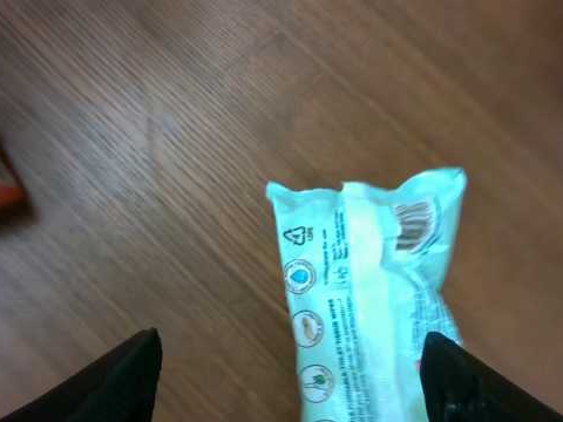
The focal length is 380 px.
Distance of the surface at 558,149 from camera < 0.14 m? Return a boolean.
false
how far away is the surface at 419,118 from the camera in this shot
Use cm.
19.4 cm
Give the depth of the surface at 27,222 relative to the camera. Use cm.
16.2 cm
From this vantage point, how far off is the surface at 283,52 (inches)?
7.6 in
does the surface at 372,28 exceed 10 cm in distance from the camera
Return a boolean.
true
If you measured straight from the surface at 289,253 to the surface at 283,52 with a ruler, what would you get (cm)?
11.1 cm
